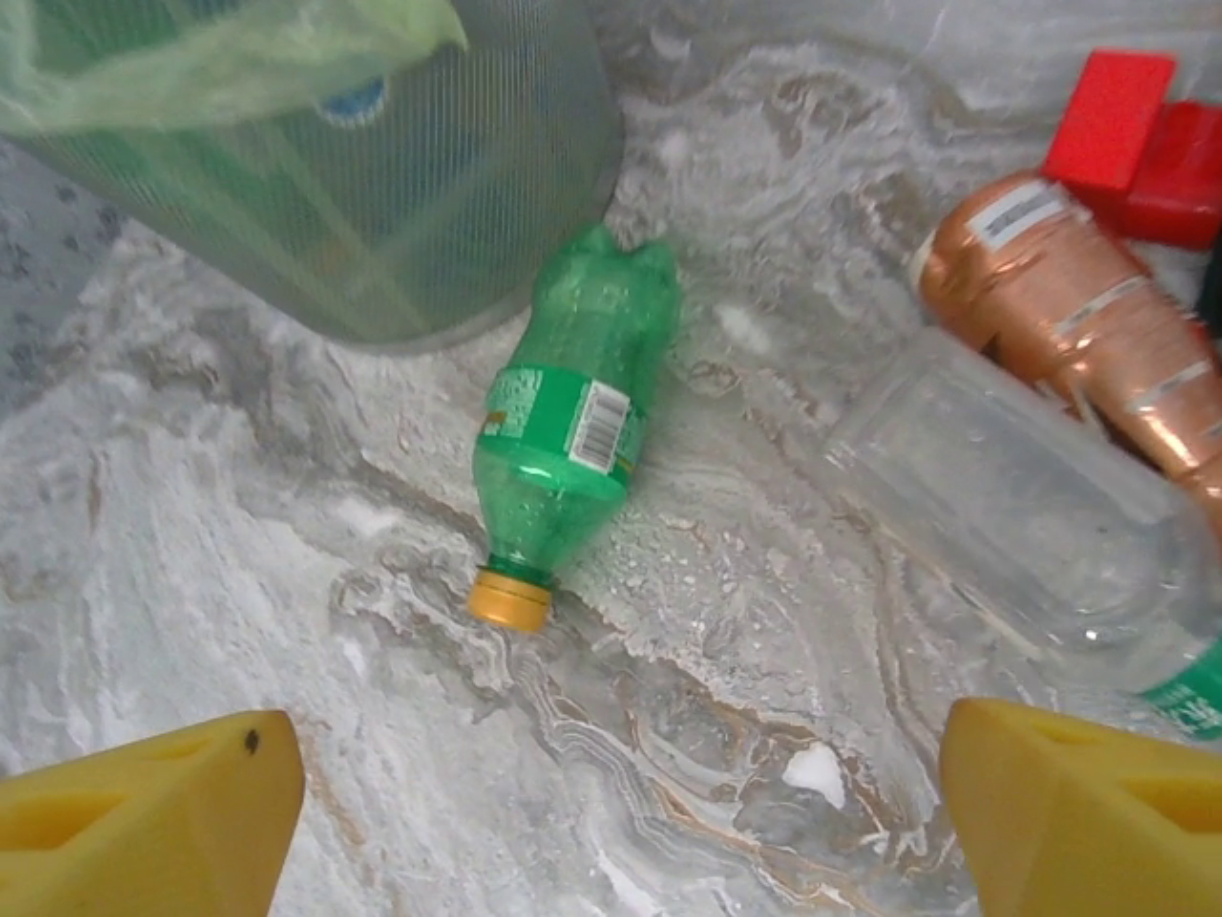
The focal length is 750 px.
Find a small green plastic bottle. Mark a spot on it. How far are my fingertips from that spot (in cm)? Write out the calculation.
Where the fingertips would meet: at (622, 741), depth ≈ 9.3 cm
Small green plastic bottle: at (564, 409), depth ≈ 27.0 cm
Ahead = object depth - fingertip depth = 27.0 - 9.3 = 17.7 cm
Right of the fingertips ≈ -1.9 cm
Down from the fingertips ≈ -5.3 cm
Straight-line distance = √(ahead² + right² + down²) = √(17.7² + (-1.9)² + (-5.3)²) = 18.6 cm
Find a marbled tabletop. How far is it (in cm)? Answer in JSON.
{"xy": [231, 537], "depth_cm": 37.7}
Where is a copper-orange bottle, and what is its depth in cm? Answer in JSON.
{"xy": [1070, 316], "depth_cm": 22.4}
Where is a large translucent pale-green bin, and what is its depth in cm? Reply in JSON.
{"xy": [422, 191], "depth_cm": 27.5}
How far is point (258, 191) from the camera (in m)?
0.255
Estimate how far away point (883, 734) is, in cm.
25.5
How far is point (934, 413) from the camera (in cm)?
22.1
